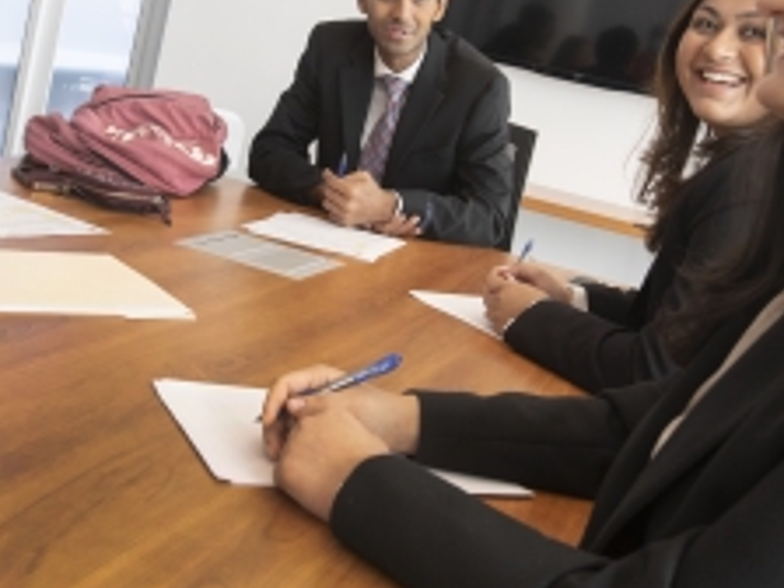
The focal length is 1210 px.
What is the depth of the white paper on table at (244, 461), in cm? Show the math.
Edges: (188, 442), (533, 492)
Actual span ~ 36.3 cm
Span in the image = sqrt((533 - 188)**2 + (492 - 442)**2) = 349 px
Depth = focal length * actual span / span in the image = 1210 * 36.3 / 349 = 125.9 cm
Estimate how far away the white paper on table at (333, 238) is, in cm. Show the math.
Edges: (244, 226), (403, 244)
Actual span ~ 33.6 cm
Span in the image = sqrt((403 - 244)**2 + (244 - 226)**2) = 160 px
Depth = focal length * actual span / span in the image = 1210 * 33.6 / 160 = 254.1 cm
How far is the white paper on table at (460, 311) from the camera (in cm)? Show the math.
Edges: (410, 294), (500, 337)
Actual span ~ 17.5 cm
Span in the image = sqrt((500 - 410)**2 + (337 - 294)**2) = 100 px
Depth = focal length * actual span / span in the image = 1210 * 17.5 / 100 = 211.8 cm
